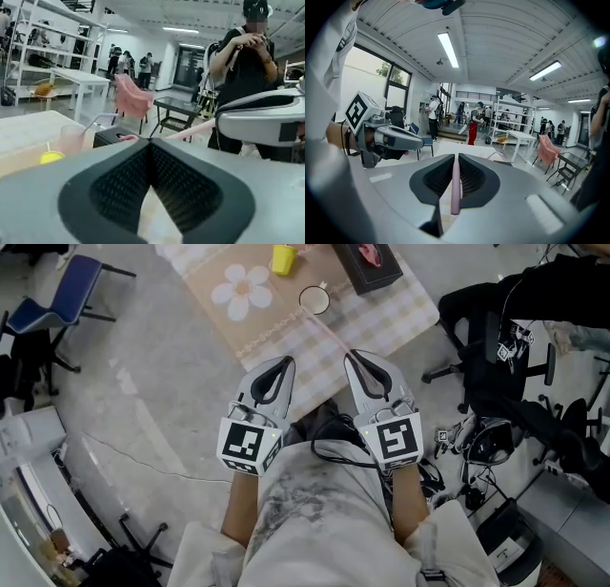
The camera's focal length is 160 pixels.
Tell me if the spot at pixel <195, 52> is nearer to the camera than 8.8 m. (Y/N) Y
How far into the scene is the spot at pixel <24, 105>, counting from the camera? It's roughly 2.3 m from the lens.
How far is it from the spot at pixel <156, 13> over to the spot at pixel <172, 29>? Close to 0.7 m.
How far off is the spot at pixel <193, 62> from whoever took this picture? Close to 4.5 m.
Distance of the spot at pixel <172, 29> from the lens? Maybe 4.0 m.
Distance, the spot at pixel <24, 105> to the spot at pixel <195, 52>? Just about 4.4 m.
